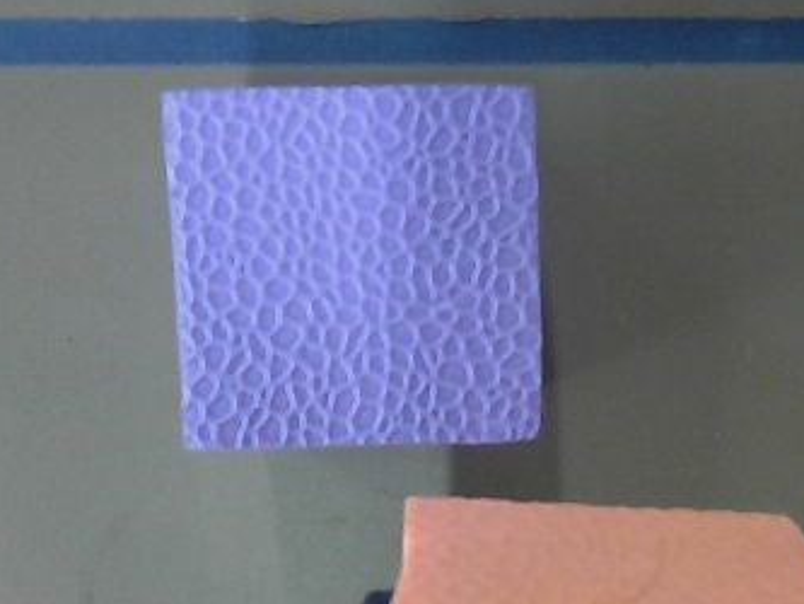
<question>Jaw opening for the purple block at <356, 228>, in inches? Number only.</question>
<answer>2.2</answer>
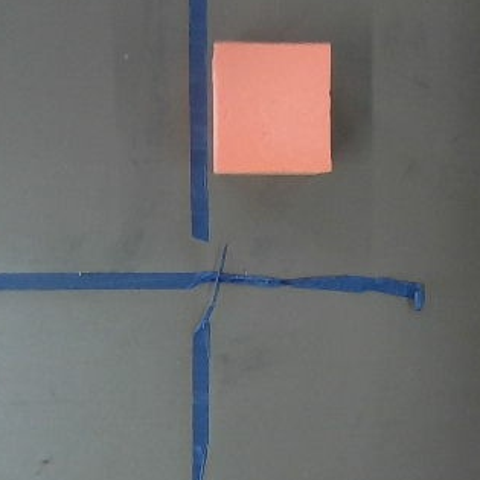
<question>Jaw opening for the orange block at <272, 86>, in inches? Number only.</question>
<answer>2.2</answer>
